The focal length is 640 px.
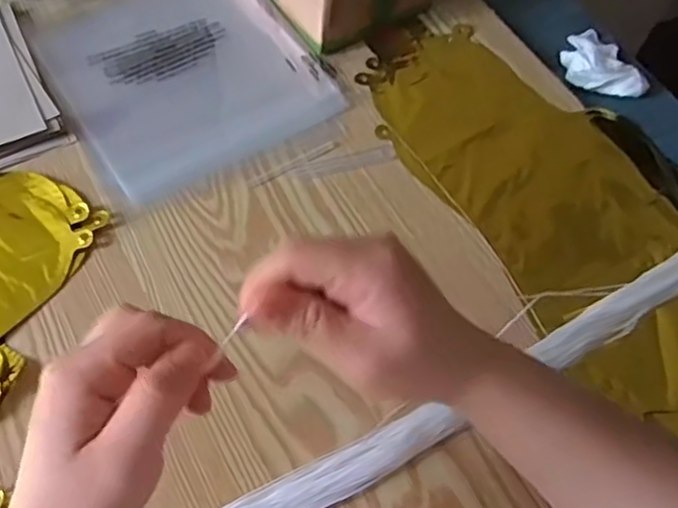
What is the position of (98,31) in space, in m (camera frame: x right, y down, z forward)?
(-0.224, -0.204, 0.594)

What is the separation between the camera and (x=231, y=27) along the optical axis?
1.990ft

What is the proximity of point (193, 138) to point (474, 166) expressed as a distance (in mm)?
232

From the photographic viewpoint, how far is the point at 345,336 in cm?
24.9

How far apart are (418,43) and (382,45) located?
0.034 meters

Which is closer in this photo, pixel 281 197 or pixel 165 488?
pixel 165 488

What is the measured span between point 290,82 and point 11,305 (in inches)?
11.81

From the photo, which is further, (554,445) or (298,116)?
(298,116)

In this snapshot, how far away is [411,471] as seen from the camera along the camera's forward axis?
0.405 m

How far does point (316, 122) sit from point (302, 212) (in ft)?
0.304

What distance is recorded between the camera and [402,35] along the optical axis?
624 millimetres

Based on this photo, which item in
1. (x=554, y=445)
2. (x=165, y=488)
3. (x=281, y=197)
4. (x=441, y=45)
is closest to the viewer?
(x=554, y=445)

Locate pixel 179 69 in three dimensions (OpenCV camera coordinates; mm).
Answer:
(-143, -162, 575)

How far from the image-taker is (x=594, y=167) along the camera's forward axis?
545 millimetres

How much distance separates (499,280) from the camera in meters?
0.491

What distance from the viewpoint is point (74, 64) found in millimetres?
565

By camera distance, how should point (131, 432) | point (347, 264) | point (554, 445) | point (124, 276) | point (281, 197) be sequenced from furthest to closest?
point (281, 197)
point (124, 276)
point (554, 445)
point (347, 264)
point (131, 432)

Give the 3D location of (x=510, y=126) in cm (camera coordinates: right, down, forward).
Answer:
(13.8, -10.2, 56.3)

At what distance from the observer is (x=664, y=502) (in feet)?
1.042

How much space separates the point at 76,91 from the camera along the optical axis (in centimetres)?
54.6

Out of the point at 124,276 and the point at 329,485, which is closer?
the point at 329,485

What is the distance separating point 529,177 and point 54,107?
1.287ft
